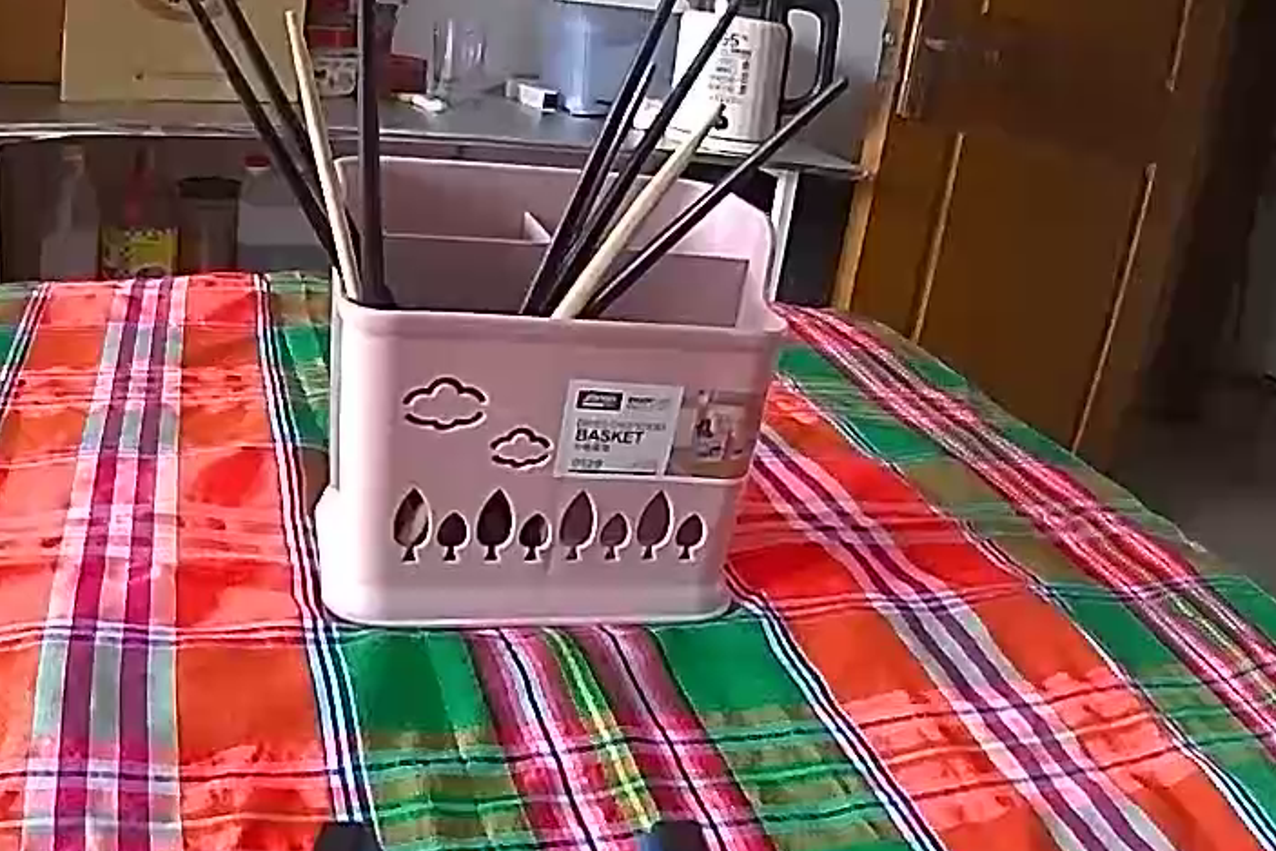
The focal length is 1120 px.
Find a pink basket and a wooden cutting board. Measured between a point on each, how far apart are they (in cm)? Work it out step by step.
Pink basket: at (516, 470), depth ~ 36.4 cm
Wooden cutting board: at (11, 20), depth ~ 135.4 cm
Offset across the image ~ 105.3 cm
Depth offset = 135.4 - 36.4 = 99.0 cm
Total distance = sqrt(offset across the image**2 + depth offset**2) = sqrt(105.3**2 + 99.0**2) = 144.5 cm
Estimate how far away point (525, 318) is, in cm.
33.5
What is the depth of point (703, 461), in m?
0.376
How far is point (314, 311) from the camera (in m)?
0.645
